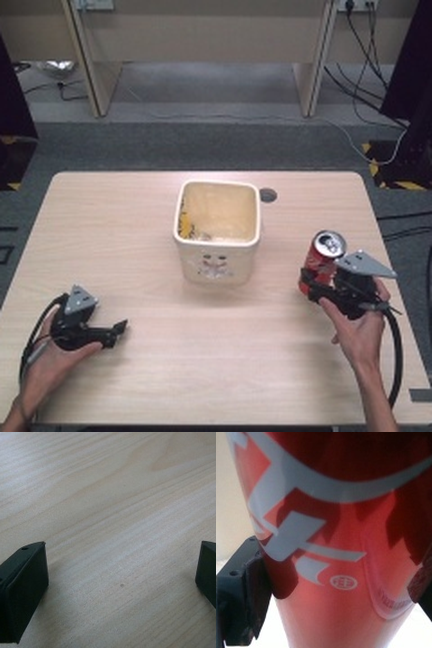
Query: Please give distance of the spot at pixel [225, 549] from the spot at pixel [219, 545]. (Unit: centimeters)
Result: Just about 0.8 centimetres.
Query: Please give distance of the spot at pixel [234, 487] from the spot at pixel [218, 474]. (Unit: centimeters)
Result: Just about 1.9 centimetres.
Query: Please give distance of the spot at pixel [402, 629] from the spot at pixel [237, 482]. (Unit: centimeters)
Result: Just about 16.9 centimetres.
